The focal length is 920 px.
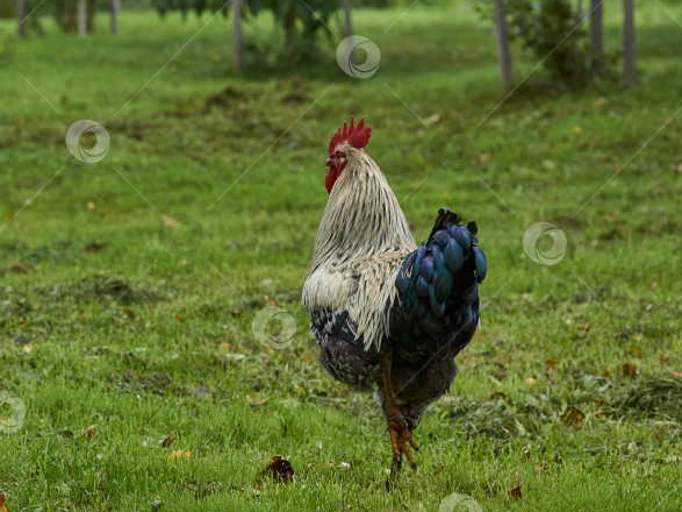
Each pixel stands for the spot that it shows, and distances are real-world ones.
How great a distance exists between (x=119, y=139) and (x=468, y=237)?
12398mm

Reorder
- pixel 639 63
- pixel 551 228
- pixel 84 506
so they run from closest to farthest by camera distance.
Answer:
pixel 84 506, pixel 551 228, pixel 639 63

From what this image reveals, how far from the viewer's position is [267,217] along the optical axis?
12.6 m

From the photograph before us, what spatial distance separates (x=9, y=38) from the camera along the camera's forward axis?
22682 mm

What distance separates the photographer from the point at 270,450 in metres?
5.97

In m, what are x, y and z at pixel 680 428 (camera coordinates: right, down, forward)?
(2.34, 1.19, 6.36)

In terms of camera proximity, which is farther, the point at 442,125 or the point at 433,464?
the point at 442,125

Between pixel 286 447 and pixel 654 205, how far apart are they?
8.26 meters

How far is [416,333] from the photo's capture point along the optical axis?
4.74m

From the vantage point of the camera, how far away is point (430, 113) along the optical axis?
56.2 ft

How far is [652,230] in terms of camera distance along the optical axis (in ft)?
37.8

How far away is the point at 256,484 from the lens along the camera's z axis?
542 centimetres

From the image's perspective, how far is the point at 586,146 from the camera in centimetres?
1501

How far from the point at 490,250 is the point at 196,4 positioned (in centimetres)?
1502

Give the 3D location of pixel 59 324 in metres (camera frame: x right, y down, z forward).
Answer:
(-2.54, 0.61, 8.33)

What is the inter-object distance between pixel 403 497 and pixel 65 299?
16.0 ft

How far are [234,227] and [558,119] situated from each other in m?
6.94

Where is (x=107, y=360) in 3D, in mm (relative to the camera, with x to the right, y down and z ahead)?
(-1878, 836, 7409)

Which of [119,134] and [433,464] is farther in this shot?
[119,134]

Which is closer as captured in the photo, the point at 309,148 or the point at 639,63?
the point at 309,148

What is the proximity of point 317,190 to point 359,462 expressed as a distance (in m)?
8.08

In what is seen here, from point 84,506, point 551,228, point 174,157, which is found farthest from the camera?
point 174,157

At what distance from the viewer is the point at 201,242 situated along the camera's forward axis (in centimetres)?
1135
